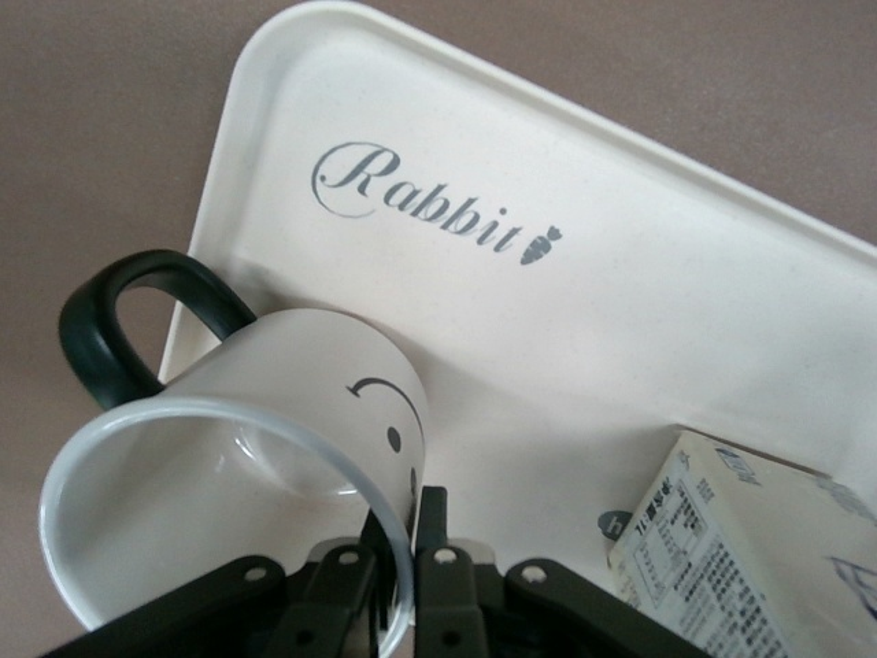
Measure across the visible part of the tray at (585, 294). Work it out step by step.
Actual span ≈ 15.9 cm
Edge pixels: (450, 504), (629, 131)
Span in the image = sqrt((629 - 450)^2 + (504 - 131)^2) = 414 px
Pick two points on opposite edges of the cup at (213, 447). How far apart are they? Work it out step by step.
Actual span ≈ 8.9 cm
Edge pixels: (74, 435), (422, 466)
Span in the image = sqrt((422 - 74)^2 + (466 - 435)^2) = 349 px
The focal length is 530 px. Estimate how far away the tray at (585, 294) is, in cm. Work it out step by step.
Depth = focal length * actual span / span in the image = 530 * 15.9 / 414 = 20.4 cm
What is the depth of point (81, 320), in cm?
12.8
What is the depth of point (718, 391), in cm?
20.1
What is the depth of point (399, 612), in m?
0.128
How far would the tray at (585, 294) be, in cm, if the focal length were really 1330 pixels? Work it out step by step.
Depth = focal length * actual span / span in the image = 1330 * 15.9 / 414 = 51.1 cm
